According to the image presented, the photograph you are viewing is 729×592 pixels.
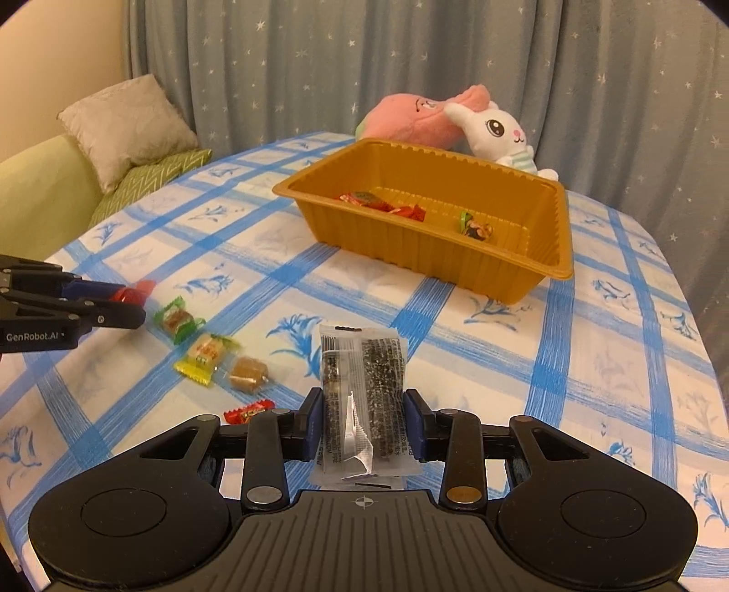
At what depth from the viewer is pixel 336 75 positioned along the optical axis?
69.6 cm

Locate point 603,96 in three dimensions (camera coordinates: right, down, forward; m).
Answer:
(0.447, -0.409, 0.416)

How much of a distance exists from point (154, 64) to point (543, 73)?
1354 mm

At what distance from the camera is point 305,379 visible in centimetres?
21.3

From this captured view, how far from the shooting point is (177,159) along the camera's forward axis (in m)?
0.884

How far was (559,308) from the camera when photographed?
0.923 feet

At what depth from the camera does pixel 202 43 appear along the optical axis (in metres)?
0.764

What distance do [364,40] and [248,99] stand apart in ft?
1.337

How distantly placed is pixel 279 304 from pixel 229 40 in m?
1.063

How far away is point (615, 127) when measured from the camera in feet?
1.566

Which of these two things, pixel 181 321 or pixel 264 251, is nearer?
pixel 181 321

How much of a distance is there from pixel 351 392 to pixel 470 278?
0.602 ft

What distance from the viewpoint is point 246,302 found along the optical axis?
0.877ft

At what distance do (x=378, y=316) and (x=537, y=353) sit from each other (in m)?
0.129

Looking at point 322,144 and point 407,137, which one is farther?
point 322,144

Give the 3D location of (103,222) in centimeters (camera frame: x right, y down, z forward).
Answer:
(-37.5, -13.4, 37.1)

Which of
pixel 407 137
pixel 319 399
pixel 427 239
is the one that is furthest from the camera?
pixel 407 137

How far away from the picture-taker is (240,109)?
0.892 m

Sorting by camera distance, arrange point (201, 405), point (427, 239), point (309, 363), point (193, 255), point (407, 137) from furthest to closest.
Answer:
point (407, 137) → point (193, 255) → point (427, 239) → point (309, 363) → point (201, 405)

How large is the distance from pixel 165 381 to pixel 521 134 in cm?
53.4

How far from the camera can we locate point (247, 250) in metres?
0.327

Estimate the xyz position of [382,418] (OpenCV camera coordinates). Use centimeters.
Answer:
(0.7, 4.1, 13.0)

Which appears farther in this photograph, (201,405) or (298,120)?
(298,120)
